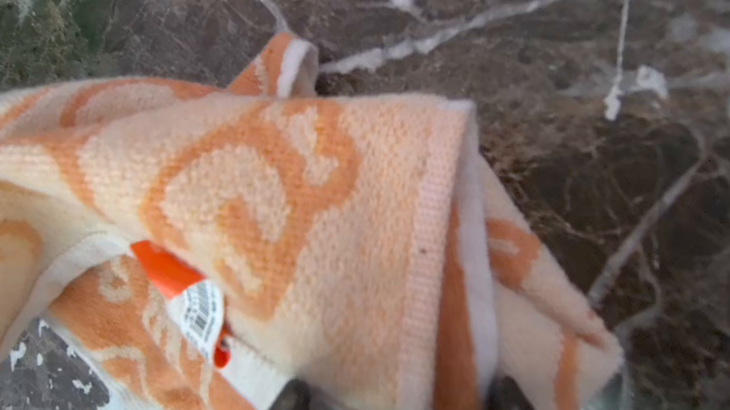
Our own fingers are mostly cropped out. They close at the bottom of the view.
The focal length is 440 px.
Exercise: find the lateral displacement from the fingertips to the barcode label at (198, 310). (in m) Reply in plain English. The lateral offset of the barcode label at (198, 310) from the gripper fingertips is 0.044 meters left.
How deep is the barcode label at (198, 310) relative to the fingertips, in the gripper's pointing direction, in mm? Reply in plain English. In the pointing direction, the distance still to close between the jaws and the barcode label at (198, 310) is 13 millimeters.
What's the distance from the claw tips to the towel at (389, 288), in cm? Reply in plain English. The distance separating the towel at (389, 288) from the fingertips is 3.1 centimeters.
